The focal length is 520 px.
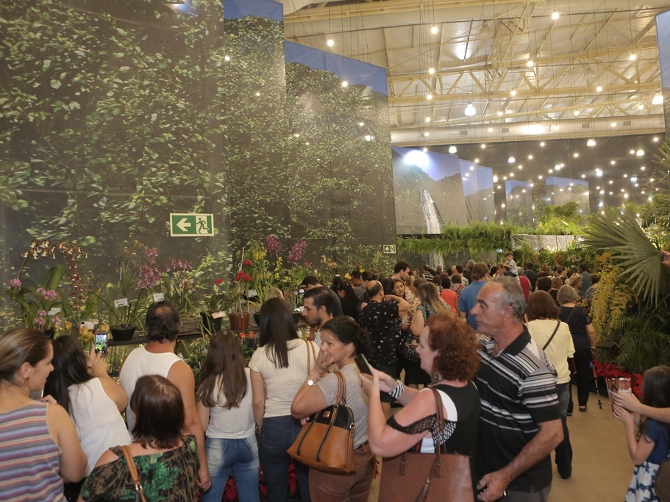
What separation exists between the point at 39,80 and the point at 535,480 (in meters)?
4.89

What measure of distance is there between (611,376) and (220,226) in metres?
4.42

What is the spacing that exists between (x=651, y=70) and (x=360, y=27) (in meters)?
12.3

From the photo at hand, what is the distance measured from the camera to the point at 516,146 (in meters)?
21.0

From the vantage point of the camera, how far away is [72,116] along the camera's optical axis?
4.74 meters

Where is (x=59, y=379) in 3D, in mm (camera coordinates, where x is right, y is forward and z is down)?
(-1210, 2310, 565)

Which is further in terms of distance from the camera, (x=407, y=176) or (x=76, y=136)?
(x=407, y=176)

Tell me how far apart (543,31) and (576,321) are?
11.7m

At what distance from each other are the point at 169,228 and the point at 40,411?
135 inches

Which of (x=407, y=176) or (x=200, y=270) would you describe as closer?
(x=200, y=270)

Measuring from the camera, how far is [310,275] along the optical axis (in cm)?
735

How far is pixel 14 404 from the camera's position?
75.2 inches

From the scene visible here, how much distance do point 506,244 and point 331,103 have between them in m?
7.85

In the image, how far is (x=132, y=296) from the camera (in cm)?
489

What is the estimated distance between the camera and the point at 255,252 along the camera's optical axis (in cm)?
543

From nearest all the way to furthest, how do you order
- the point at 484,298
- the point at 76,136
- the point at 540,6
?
the point at 484,298, the point at 76,136, the point at 540,6

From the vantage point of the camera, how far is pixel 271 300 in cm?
285

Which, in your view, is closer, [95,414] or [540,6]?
[95,414]

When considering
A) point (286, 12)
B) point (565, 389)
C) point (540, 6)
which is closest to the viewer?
point (565, 389)

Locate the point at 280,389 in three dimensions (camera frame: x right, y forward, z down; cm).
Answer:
(-28, 270, 72)

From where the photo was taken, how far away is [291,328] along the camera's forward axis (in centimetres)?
280

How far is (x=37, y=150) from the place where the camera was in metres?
4.57

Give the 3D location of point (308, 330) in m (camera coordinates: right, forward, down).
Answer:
(-0.24, 4.70, 0.72)
